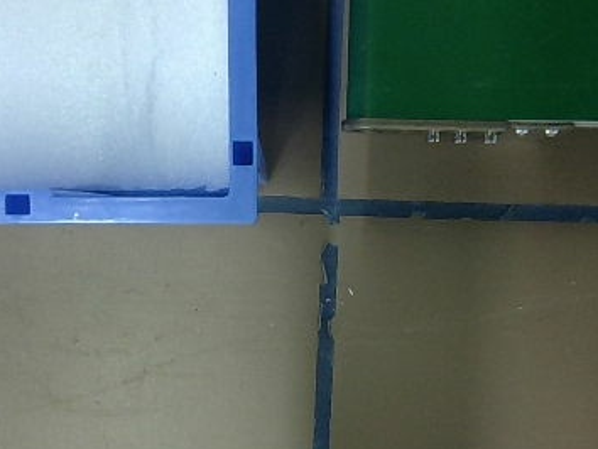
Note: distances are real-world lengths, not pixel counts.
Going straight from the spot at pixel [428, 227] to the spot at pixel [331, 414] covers 126 millimetres.
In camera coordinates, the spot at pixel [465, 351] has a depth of 469 millimetres.
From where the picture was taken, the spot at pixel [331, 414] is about 467 millimetres away.
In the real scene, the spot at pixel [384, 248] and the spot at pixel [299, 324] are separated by 68 millimetres, point to point.
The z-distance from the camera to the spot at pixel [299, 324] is 467 millimetres.
